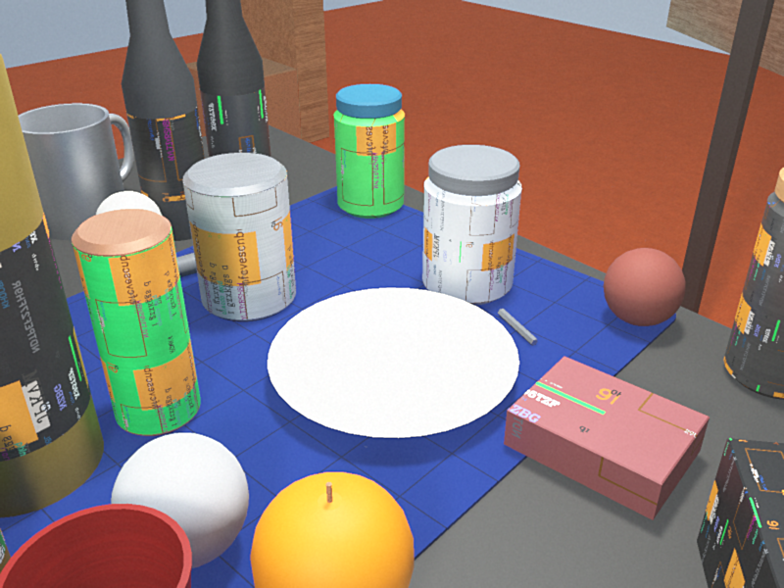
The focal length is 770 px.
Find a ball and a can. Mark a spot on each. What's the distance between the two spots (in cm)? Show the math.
Ball: at (189, 489), depth ≈ 36.0 cm
Can: at (138, 318), depth ≈ 43.0 cm
Difference in the image plane ≈ 9.0 cm
Depth difference = 43.0 − 36.0 = 7.0 cm
Total distance = √(difference in the image plane² + depth difference²) = √(9.0² + 7.0²) = 11.4 cm
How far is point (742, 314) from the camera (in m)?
0.506
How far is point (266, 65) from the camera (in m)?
2.576
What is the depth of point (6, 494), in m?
0.414
